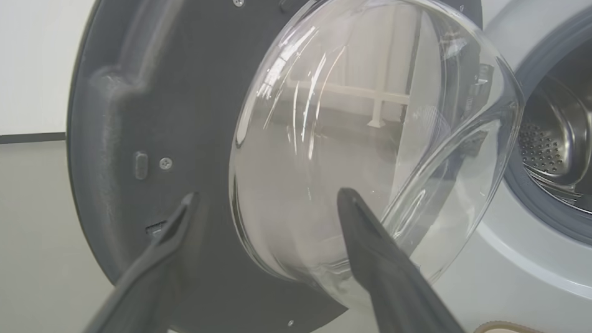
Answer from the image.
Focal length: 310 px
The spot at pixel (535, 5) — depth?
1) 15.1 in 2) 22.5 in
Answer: 1
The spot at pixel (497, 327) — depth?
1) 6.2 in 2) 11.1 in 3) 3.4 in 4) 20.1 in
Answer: 4
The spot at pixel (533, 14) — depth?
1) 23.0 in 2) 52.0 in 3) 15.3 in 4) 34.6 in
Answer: 3
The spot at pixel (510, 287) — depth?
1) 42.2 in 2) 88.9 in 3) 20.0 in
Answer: 3
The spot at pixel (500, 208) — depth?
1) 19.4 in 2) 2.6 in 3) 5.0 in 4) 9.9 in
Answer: 1
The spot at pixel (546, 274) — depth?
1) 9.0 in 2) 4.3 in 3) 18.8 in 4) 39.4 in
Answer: 3
